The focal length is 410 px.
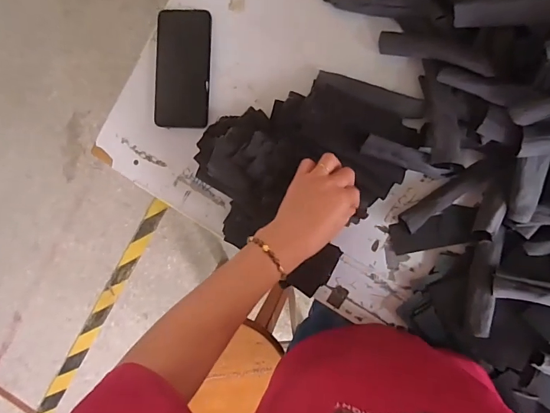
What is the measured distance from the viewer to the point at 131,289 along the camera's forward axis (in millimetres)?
1476

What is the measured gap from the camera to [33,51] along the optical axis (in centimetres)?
148.9

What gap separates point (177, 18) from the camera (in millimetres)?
581

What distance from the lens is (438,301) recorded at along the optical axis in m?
0.559

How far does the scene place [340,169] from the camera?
1.641 ft

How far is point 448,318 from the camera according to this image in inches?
21.55

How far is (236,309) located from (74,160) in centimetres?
127.3

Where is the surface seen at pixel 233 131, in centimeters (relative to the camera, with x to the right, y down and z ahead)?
(-5.4, -9.9, 53.7)

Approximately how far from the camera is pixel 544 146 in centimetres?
43.6

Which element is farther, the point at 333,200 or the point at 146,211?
the point at 146,211

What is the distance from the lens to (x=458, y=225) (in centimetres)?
57.0

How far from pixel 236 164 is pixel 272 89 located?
0.149m

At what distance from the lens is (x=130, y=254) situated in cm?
147.1

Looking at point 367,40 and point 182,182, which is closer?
point 367,40

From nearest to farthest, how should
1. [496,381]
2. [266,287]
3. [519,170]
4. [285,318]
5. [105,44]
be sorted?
[266,287], [519,170], [496,381], [285,318], [105,44]

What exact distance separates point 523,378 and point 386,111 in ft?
1.290

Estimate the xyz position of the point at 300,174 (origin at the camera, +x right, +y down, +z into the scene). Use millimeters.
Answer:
(30, -38, 492)

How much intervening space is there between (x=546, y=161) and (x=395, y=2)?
0.271 meters

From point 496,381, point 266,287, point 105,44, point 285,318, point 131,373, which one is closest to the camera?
point 131,373

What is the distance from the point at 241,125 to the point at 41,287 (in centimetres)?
131.0

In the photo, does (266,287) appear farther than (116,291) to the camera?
No

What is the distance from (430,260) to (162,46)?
49.1cm

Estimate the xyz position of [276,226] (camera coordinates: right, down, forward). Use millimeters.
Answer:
(2, 23, 470)
